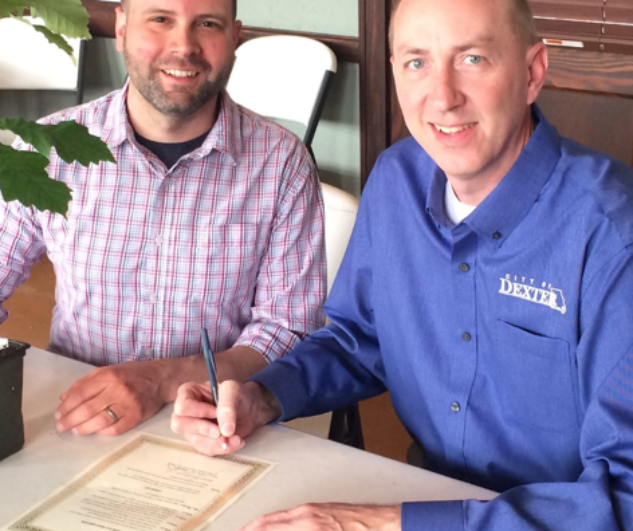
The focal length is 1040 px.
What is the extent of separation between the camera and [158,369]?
5.39ft

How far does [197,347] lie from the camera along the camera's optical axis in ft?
6.42

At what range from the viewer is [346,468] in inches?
53.9

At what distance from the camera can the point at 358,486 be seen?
1328 millimetres

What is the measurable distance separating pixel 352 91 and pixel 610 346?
2.96 m

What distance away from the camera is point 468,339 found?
1.49 metres

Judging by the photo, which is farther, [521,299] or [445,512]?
[521,299]

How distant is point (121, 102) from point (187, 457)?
2.72ft

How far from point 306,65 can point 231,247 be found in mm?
2164

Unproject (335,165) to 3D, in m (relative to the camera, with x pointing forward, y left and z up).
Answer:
(4.25, -0.08, 0.41)

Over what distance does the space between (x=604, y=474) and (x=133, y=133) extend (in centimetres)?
110

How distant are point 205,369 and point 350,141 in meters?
2.54

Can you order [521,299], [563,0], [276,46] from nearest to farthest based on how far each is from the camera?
[521,299] < [563,0] < [276,46]

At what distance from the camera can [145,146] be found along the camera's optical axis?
1958 millimetres

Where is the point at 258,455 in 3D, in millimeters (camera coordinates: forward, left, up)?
(1423, 80, -260)

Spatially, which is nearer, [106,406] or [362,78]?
[106,406]

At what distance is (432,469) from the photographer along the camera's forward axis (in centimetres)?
162

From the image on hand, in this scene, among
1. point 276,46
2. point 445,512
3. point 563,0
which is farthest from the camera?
point 276,46

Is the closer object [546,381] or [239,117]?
[546,381]

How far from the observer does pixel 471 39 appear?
142 cm

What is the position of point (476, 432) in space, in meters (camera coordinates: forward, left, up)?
(1.52, -0.23, -0.24)

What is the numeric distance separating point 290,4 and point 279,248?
7.96 ft

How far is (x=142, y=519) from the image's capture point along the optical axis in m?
1.26
